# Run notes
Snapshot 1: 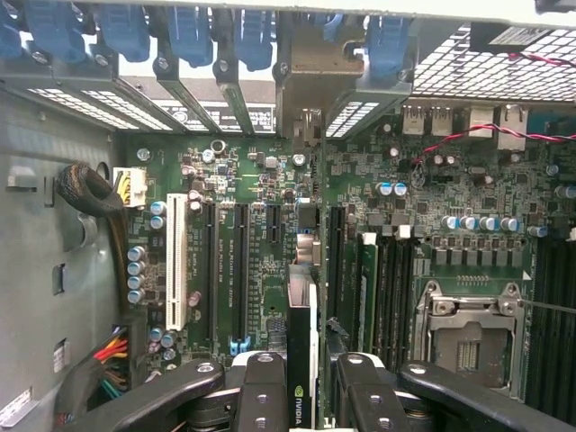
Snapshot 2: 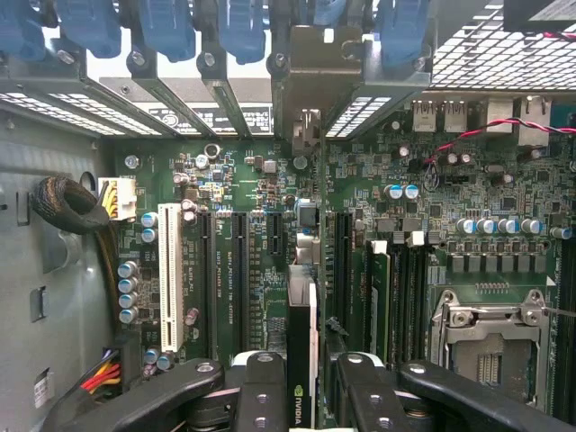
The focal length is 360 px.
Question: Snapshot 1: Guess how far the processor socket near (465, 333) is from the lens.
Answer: About 9.4 inches

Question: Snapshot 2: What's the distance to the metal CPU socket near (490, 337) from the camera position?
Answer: About 8.7 inches

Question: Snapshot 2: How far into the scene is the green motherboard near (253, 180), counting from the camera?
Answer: About 8.4 inches

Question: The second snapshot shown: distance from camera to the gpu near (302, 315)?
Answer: About 4.8 inches

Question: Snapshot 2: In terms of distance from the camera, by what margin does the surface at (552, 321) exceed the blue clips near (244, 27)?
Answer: About 5.2 inches

